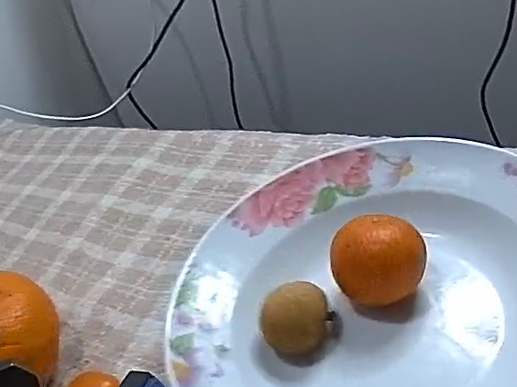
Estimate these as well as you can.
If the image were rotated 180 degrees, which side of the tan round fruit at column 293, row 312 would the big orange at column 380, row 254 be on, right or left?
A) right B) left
B
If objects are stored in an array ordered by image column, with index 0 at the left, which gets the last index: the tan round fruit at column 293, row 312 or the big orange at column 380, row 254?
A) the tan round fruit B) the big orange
B
